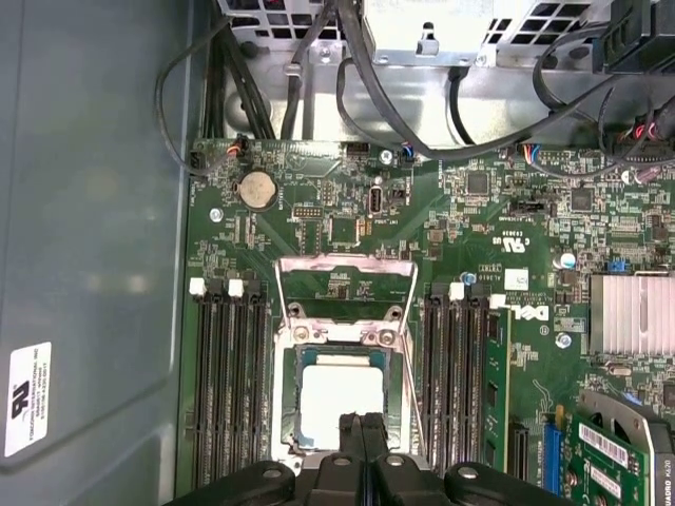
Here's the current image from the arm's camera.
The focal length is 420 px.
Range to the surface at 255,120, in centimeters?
Approx. 24.7 centimeters

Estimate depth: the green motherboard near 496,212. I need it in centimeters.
Approx. 23.3 centimeters

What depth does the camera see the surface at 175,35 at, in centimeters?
Approx. 21.7 centimeters

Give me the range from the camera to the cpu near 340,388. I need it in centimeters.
Approx. 22.1 centimeters

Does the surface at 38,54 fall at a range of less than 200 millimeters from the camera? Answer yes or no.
Yes

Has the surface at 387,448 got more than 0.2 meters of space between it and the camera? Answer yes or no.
No

